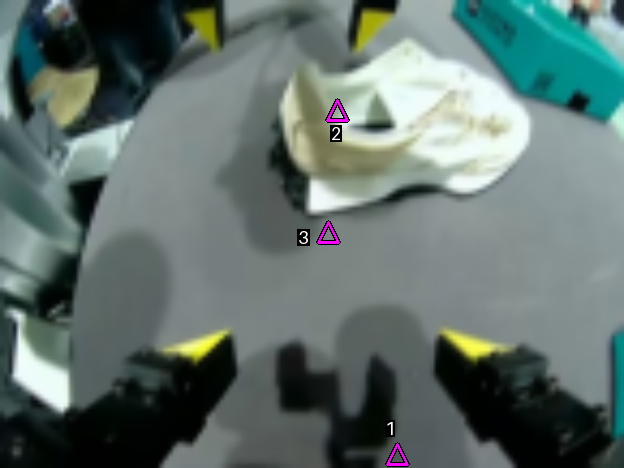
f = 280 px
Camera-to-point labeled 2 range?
About 23.9 centimeters

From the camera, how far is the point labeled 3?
About 24.7 centimeters

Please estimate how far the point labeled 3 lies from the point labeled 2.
About 11.2 centimeters

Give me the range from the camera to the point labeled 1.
About 16.2 centimeters

